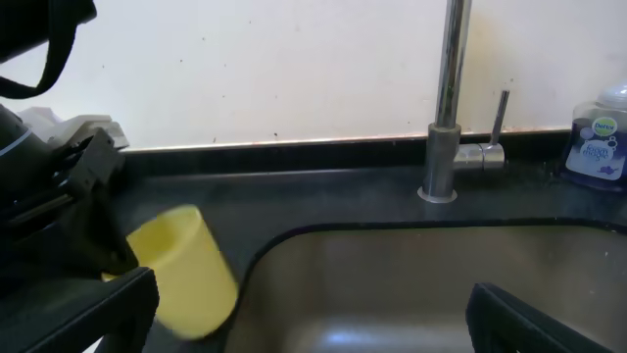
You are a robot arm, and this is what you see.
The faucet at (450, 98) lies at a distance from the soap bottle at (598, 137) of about 217 millimeters.
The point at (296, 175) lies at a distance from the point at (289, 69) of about 157 millimeters.
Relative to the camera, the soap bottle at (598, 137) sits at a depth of 407 millimeters.
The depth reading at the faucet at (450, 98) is 363 millimeters.
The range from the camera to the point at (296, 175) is 502 millimeters.
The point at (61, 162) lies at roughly 191 millimeters from the camera.
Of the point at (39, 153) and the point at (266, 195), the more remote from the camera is the point at (266, 195).
